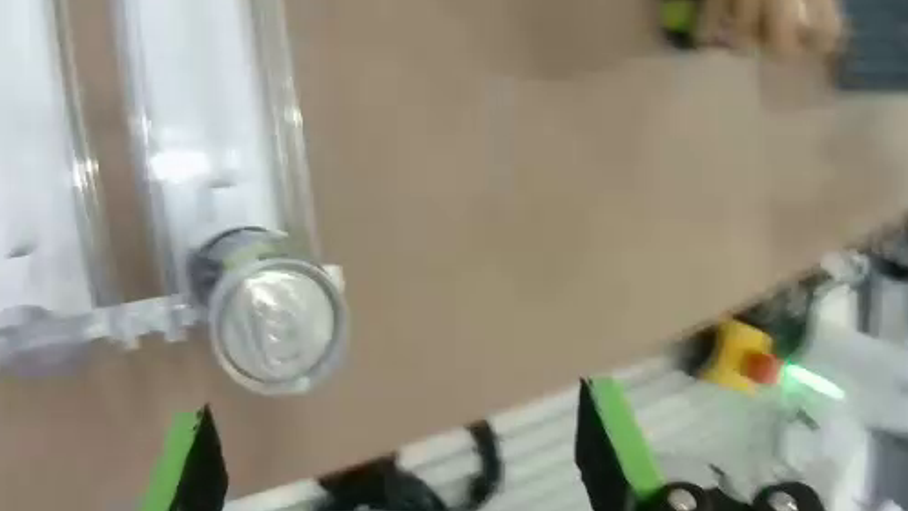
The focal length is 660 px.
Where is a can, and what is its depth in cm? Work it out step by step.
Location: (278, 311)
Opposite edges: (208, 330), (340, 287)
Size in the image = √((340 − 208)² + (330 − 287)²) = 139 px
Real size ≈ 5.4 cm
Distance = focal length × real size / size in the image = 660 × 5.4 / 139 = 25.6 cm
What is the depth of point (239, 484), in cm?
40.4
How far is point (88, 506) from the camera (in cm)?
37.0
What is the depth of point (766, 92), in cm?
54.9
